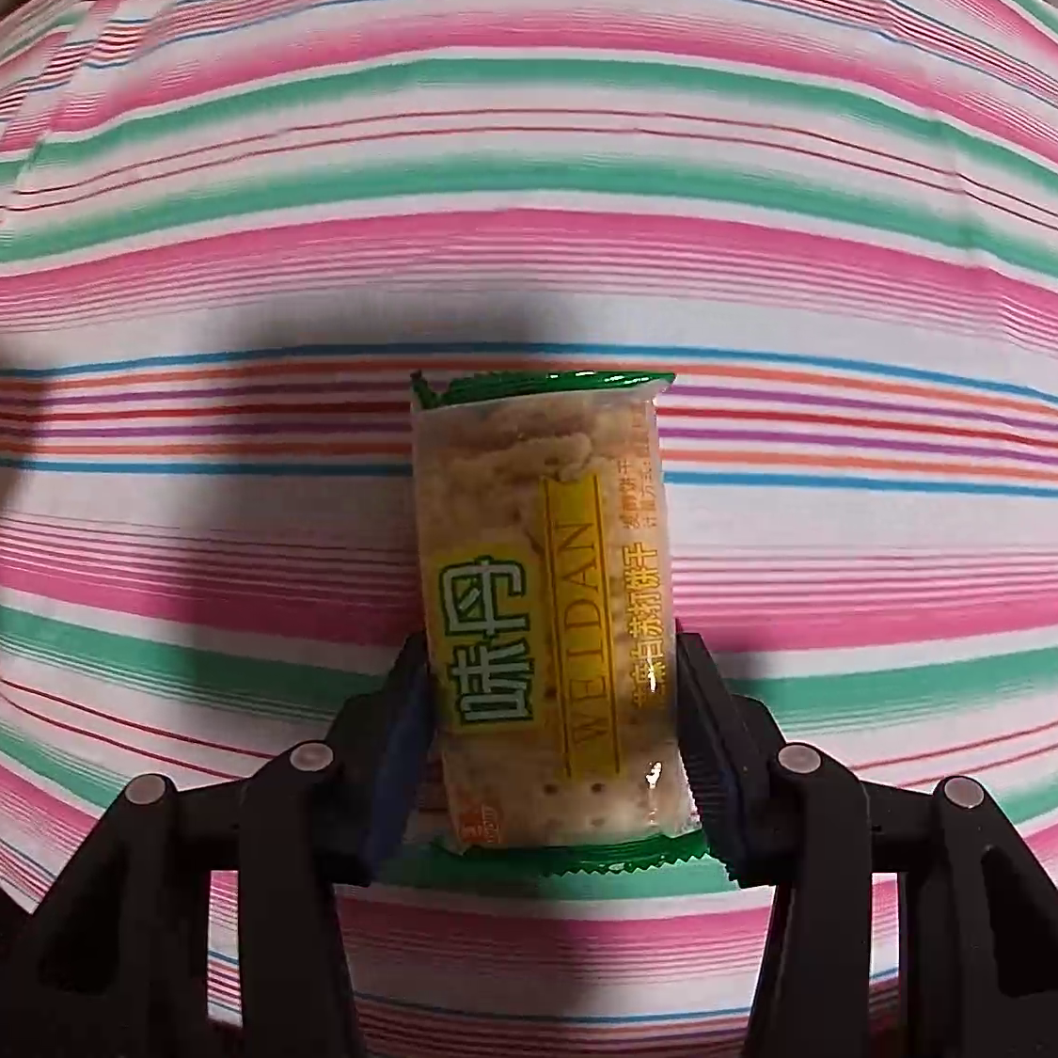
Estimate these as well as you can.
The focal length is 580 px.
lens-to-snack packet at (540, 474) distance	10 cm
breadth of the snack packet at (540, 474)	4 cm
